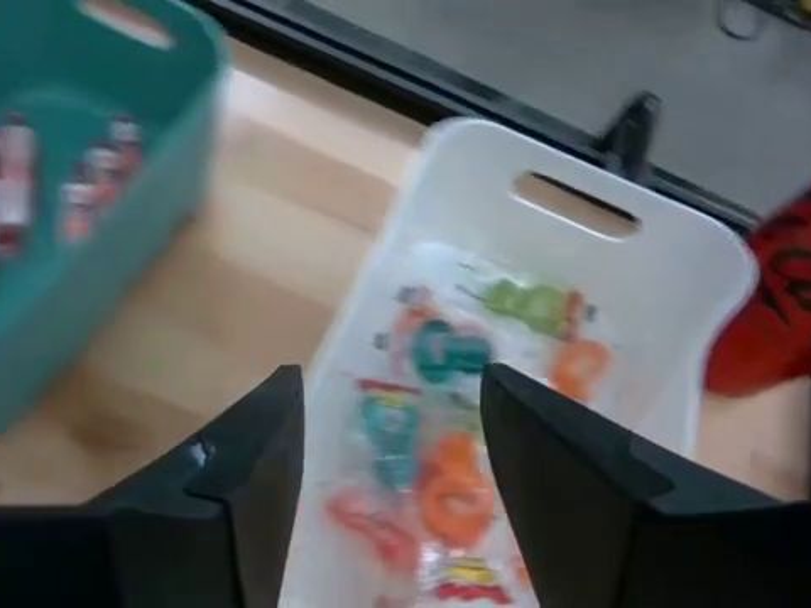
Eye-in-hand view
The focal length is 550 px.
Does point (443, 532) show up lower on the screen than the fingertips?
Yes.
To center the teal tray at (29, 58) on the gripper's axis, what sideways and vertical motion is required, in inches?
Shift 7.0 inches left and 2.9 inches up.
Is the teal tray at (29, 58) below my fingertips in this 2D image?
No.
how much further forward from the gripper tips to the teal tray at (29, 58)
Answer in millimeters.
I'd say 207 millimeters.
